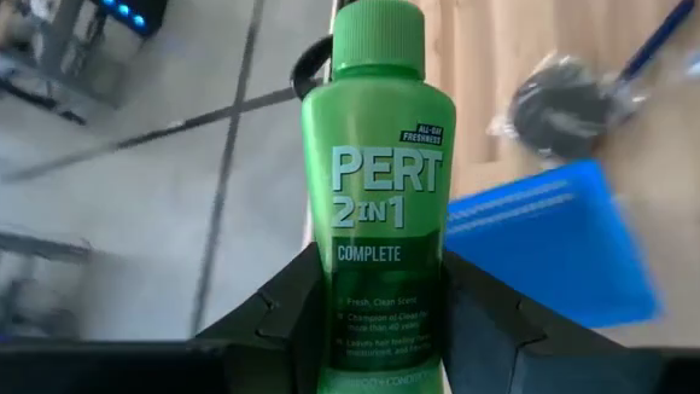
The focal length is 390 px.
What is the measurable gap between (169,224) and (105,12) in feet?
6.238

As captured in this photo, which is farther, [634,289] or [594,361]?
[634,289]

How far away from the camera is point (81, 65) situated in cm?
317.0

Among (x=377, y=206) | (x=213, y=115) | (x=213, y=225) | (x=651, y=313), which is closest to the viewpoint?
(x=377, y=206)

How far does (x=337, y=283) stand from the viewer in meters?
0.083

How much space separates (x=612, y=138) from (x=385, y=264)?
1.078ft

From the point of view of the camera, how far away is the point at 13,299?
9.643 feet

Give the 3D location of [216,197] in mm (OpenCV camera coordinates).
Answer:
(-691, 4, 2009)

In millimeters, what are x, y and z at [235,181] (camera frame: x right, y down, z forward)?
(-575, -75, 1958)

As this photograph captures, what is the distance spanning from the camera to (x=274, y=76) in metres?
2.039

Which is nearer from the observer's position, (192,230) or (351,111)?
(351,111)

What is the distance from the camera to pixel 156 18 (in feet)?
9.952

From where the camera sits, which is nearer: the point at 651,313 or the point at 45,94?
the point at 651,313

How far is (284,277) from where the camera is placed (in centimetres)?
8.1

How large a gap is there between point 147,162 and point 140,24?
123.9 cm

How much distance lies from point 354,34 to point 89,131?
12.912 ft

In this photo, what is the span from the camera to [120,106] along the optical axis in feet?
10.119

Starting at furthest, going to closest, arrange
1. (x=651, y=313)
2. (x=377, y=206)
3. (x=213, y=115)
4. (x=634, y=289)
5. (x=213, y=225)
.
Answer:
(x=213, y=115)
(x=213, y=225)
(x=634, y=289)
(x=651, y=313)
(x=377, y=206)

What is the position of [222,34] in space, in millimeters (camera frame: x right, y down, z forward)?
(-817, -1039, 2489)

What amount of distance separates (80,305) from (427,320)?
120.45 inches

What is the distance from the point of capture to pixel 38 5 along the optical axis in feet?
8.890

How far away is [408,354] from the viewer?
8.3cm
